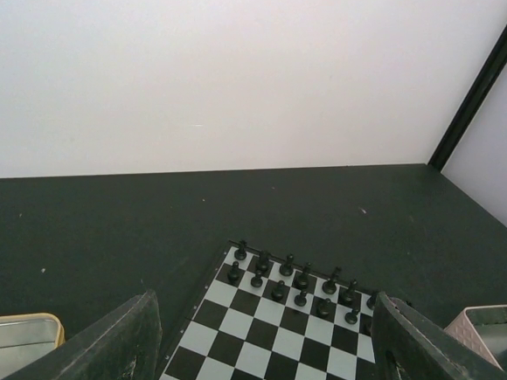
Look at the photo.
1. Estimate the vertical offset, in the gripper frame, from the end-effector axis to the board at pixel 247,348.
down: 237 mm
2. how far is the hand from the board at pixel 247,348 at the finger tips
about 305 mm
